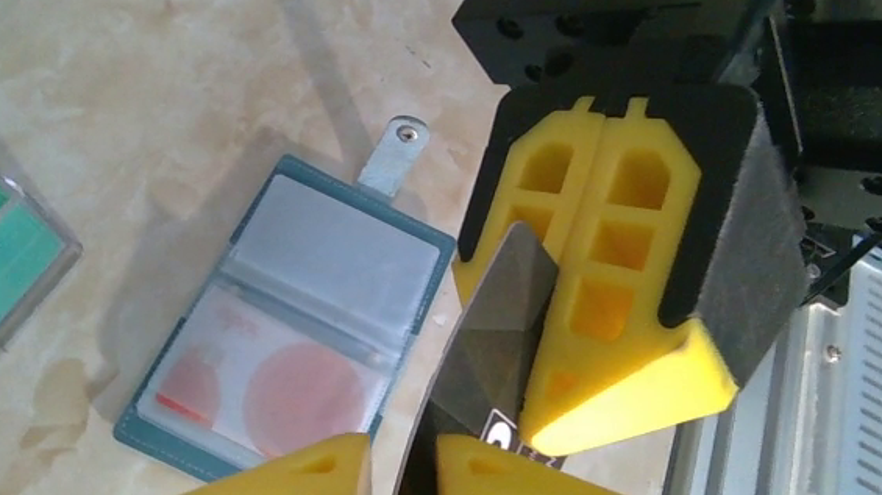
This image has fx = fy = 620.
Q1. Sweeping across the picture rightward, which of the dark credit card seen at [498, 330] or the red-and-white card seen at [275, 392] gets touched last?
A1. the dark credit card

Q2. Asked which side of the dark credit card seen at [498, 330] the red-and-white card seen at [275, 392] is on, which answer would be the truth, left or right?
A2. left

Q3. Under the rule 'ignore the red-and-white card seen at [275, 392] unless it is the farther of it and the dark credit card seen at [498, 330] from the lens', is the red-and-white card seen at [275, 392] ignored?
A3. no

